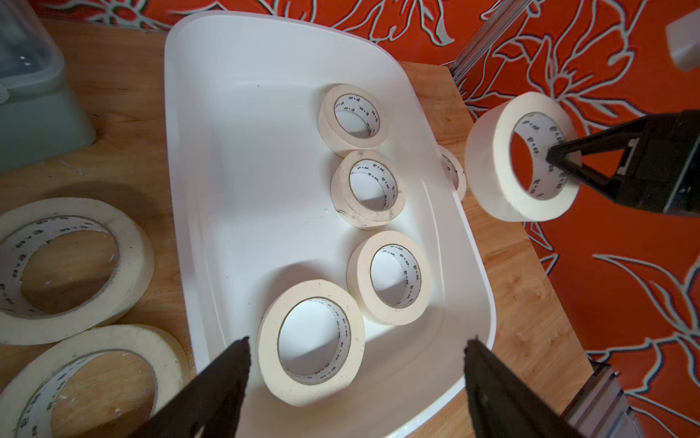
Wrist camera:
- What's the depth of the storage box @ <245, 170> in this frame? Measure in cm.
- 33.2 cm
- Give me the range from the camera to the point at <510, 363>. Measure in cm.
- 40.5 cm
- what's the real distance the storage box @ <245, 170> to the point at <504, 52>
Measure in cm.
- 64.0 cm
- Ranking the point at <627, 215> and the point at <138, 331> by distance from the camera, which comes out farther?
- The point at <627, 215>
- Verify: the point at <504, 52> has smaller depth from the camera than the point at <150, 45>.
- No
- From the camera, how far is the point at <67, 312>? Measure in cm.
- 19.9 cm
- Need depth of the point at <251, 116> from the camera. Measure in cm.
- 36.1 cm
